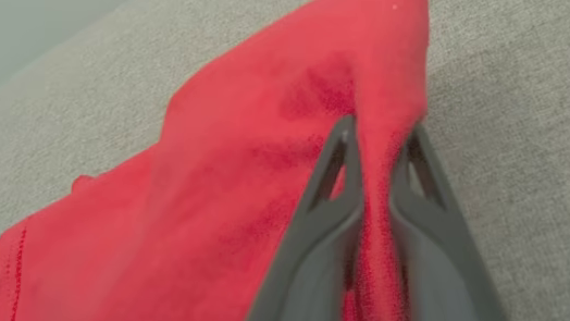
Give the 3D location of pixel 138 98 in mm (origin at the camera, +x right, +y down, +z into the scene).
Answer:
(-83, -36, 318)

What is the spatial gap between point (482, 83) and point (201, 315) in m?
0.12

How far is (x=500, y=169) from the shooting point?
0.550 feet

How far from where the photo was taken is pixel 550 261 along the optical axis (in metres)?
0.15

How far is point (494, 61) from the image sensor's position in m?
0.19

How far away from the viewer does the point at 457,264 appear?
67 millimetres

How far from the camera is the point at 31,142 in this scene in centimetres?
37.3

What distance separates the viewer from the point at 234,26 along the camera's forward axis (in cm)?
29.8

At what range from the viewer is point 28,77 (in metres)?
0.46

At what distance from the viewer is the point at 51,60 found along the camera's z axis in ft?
1.50

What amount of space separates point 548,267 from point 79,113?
292 mm

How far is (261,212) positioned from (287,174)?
0.01 m

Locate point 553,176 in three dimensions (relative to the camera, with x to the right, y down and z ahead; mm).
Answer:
(82, 6, 157)

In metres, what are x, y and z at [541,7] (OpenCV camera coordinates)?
(0.096, -0.057, 0.187)

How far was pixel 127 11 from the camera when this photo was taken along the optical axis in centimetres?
42.2

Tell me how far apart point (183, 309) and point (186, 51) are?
20.2 cm
